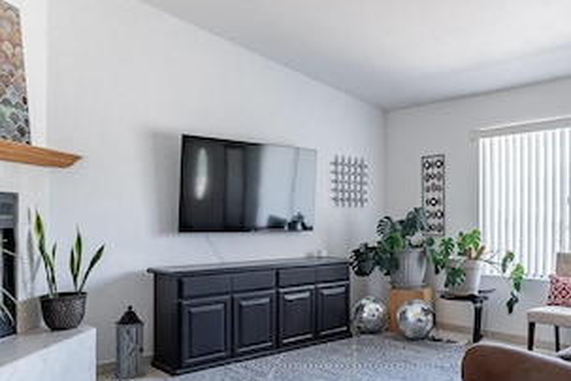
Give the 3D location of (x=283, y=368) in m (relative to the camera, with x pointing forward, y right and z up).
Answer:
(3.93, 0.01, -1.37)

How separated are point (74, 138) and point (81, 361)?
157 centimetres

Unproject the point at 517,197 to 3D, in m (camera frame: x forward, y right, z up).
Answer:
(4.69, 2.23, -0.06)

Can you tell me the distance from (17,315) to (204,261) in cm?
148

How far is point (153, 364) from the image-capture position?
13.6 ft

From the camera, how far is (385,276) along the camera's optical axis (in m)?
5.47

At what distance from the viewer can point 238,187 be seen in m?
4.61

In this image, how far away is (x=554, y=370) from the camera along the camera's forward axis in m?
1.75

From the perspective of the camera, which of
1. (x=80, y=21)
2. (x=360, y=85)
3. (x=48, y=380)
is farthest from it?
(x=360, y=85)

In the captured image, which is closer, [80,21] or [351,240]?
[80,21]

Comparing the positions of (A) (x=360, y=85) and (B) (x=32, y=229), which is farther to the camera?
(A) (x=360, y=85)

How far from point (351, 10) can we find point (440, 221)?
8.29 feet

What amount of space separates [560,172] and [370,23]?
2164mm

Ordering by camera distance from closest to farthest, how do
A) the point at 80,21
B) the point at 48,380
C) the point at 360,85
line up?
1. the point at 48,380
2. the point at 80,21
3. the point at 360,85

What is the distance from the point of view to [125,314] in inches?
158

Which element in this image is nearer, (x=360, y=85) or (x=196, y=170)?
(x=196, y=170)

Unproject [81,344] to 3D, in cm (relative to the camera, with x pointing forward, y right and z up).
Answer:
(348, -127, -99)

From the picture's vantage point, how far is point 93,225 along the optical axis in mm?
4056

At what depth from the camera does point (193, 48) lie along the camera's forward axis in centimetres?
462

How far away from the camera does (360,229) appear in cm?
569

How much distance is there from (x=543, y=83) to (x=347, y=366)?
10.0ft

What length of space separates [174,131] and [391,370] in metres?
2.61

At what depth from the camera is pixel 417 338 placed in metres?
4.69
